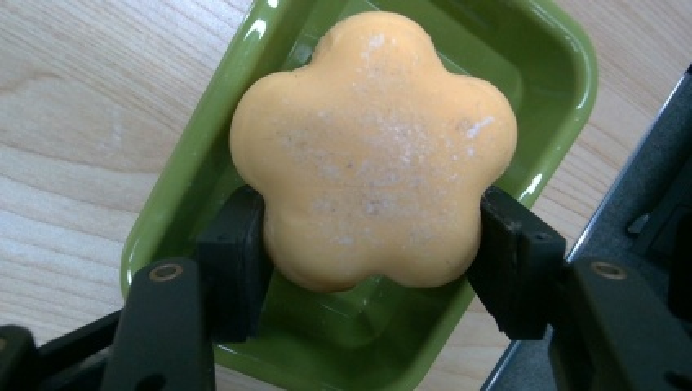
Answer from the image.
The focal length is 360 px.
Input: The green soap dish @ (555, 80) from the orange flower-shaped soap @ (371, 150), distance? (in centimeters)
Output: 7.3
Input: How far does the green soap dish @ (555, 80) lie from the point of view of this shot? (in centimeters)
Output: 10.6
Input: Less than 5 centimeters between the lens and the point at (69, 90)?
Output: No.
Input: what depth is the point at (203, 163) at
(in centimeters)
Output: 8.7
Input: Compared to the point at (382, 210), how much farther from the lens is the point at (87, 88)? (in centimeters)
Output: 3.6
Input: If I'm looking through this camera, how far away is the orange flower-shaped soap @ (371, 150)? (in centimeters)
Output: 7.0
